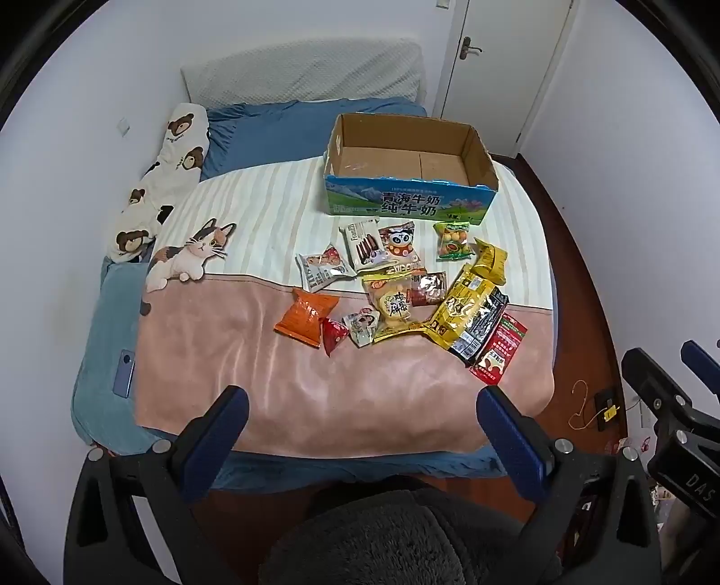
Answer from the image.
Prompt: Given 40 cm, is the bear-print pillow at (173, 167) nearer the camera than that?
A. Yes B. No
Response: B.

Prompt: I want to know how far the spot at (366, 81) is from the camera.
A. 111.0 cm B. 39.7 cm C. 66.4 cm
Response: A.

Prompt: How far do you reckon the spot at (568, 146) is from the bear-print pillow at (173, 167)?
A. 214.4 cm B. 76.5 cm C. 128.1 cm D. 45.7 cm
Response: A.

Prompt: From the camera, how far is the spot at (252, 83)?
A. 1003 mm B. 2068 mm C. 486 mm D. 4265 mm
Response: A.

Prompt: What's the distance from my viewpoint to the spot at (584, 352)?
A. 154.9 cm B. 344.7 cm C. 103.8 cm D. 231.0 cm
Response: C.

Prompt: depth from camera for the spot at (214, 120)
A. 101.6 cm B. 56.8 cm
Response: A.

